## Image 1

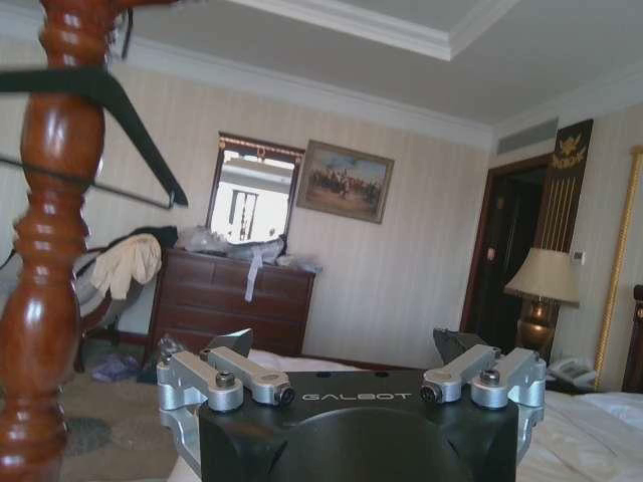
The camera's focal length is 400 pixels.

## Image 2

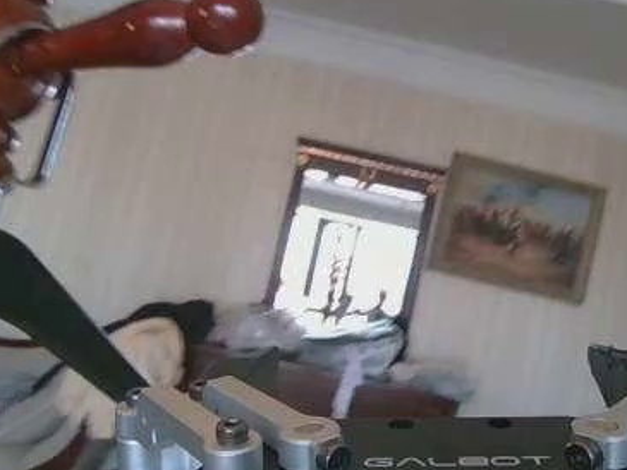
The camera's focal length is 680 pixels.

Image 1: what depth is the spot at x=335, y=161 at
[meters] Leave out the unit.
3.61
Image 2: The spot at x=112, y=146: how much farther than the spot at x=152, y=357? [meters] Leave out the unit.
0.86
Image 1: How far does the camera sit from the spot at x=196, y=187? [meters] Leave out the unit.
3.43
